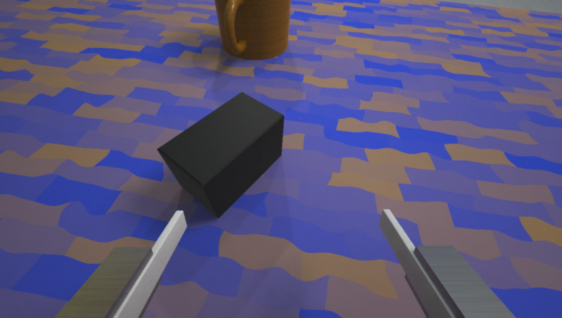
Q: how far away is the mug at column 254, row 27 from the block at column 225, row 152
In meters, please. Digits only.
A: 0.182
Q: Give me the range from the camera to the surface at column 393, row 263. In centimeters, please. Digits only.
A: 13.8
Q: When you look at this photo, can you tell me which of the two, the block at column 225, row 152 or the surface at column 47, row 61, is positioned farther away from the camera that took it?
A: surface at column 47, row 61
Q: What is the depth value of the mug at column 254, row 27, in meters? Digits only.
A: 0.242
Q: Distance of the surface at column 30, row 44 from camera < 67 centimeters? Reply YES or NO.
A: YES.
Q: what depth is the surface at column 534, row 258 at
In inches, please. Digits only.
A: 5.7
